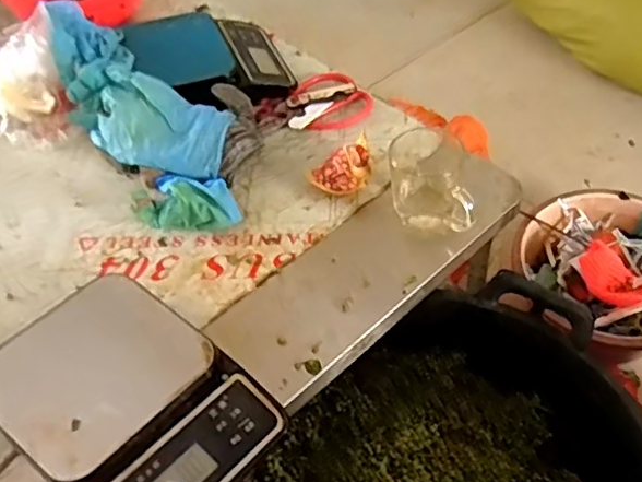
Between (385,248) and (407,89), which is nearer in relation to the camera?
(385,248)

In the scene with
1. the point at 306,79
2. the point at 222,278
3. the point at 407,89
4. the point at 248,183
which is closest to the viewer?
the point at 222,278

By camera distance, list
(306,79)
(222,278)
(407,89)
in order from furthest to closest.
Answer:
(407,89), (306,79), (222,278)

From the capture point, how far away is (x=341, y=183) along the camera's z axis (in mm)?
685

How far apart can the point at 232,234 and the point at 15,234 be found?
0.216 m

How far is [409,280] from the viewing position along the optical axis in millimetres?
614

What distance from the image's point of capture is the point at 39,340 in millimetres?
555

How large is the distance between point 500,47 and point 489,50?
27 millimetres

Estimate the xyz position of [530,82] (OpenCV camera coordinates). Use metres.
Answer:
(0.495, -0.369, 1.429)

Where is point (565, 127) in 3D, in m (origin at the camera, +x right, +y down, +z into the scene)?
(0.565, -0.262, 1.383)

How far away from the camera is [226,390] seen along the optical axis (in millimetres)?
525

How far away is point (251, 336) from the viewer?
59.4 centimetres

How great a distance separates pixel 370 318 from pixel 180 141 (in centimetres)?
27.9

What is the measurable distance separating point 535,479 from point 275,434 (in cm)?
29.1

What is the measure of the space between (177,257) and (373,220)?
203mm

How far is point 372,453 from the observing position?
58.5 cm

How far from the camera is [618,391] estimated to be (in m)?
0.576

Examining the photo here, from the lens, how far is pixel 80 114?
30.59 inches

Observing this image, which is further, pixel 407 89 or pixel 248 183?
pixel 407 89

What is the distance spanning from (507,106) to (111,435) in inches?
47.31

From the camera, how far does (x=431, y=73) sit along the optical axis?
4.966ft

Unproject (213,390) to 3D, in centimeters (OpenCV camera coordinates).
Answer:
(-8.2, 12.2, 52.2)
